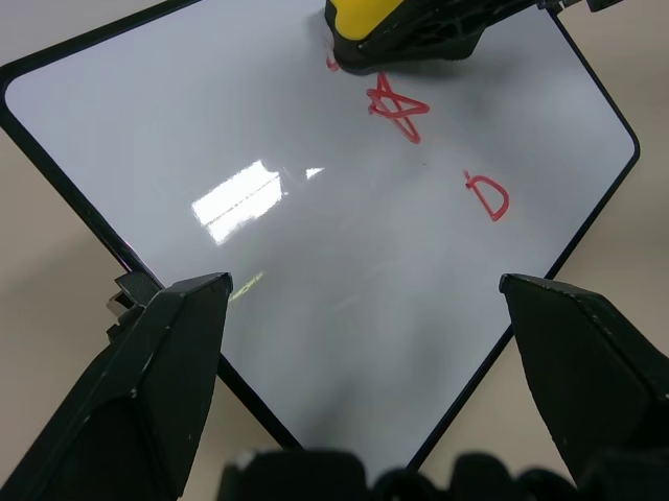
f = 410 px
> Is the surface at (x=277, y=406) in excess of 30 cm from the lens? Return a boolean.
false
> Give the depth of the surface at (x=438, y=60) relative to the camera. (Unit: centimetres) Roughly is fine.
about 18 cm
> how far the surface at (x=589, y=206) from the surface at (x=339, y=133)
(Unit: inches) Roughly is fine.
about 6 in
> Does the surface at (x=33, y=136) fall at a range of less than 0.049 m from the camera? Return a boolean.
false
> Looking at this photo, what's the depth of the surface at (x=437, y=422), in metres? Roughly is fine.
about 0.14 m
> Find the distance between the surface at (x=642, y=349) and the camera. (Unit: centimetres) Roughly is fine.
about 6 cm
